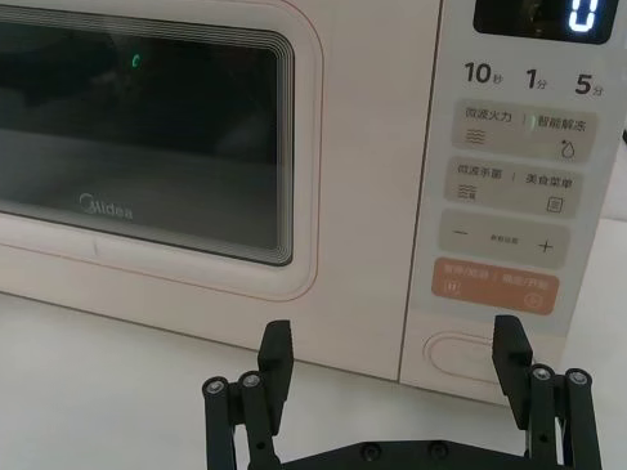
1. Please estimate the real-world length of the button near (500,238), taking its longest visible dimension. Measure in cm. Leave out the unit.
6
